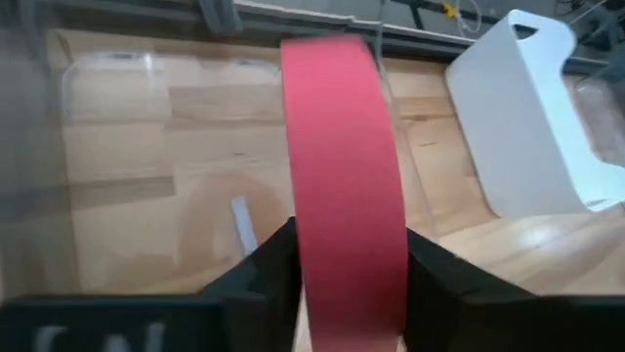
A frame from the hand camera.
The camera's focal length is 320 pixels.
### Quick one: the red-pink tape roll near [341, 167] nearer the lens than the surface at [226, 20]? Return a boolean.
true

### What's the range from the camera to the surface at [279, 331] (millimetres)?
66 millimetres from the camera.

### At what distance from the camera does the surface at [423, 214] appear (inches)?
11.0 inches from the camera.

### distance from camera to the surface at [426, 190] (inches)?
It's roughly 11.5 inches from the lens.

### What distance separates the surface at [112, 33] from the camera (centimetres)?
I'd say 19.3 centimetres.

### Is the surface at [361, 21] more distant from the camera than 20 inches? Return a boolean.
false

